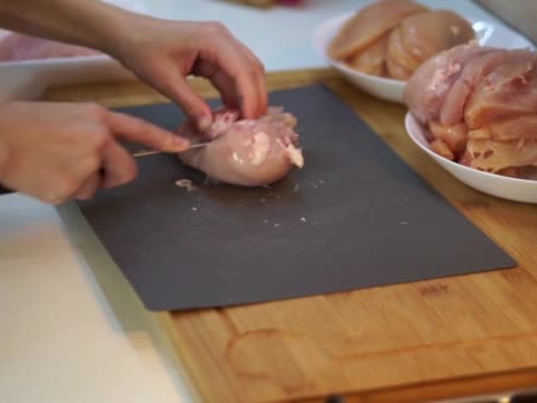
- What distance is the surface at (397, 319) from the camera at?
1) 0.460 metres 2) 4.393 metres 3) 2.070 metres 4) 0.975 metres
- 4) 0.975 metres
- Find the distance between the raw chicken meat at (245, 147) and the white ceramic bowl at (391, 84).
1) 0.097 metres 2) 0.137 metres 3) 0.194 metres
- 3) 0.194 metres
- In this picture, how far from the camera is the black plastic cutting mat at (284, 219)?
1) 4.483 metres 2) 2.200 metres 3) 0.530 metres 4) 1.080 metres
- 4) 1.080 metres
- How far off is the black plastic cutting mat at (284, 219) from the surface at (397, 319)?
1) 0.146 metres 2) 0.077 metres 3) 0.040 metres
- 1) 0.146 metres
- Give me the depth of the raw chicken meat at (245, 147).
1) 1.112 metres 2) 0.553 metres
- 1) 1.112 metres
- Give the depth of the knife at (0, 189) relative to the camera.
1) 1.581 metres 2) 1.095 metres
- 2) 1.095 metres
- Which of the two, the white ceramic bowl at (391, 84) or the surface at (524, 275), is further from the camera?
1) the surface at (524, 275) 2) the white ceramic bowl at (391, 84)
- 2) the white ceramic bowl at (391, 84)
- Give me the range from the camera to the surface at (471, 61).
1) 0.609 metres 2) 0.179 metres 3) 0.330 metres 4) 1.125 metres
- 4) 1.125 metres
